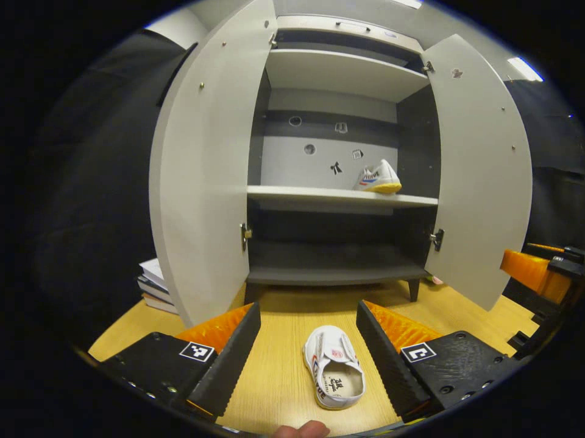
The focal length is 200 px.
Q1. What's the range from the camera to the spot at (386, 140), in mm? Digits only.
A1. 594

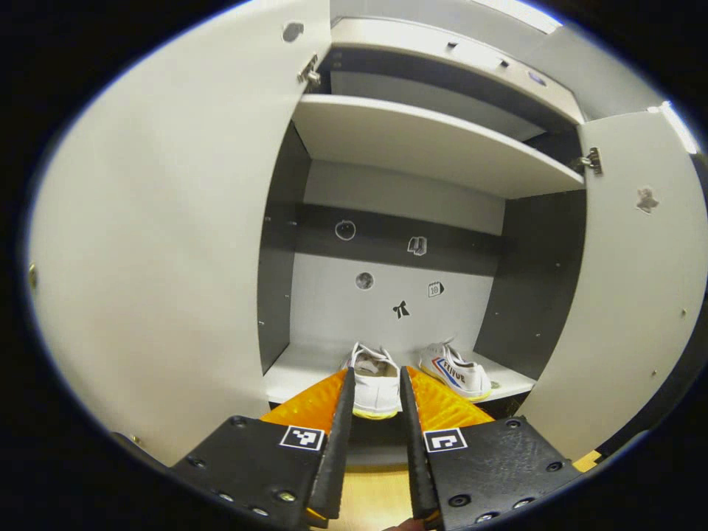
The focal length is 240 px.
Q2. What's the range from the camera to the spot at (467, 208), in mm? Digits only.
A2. 482

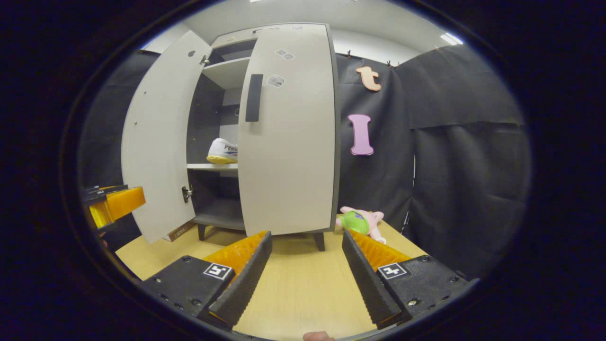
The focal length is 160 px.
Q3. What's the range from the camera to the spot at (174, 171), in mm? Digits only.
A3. 321

